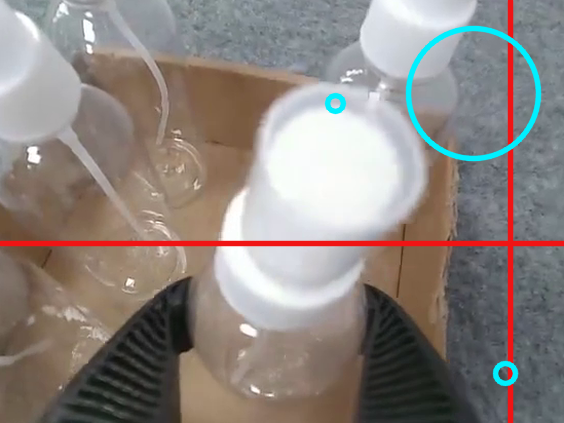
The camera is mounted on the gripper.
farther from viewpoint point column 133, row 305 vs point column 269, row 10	Point column 269, row 10
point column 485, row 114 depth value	25.2 cm
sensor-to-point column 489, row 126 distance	24.8 cm
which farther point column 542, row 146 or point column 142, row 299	Point column 542, row 146
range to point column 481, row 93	25.9 cm
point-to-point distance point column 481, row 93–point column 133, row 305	21.4 cm
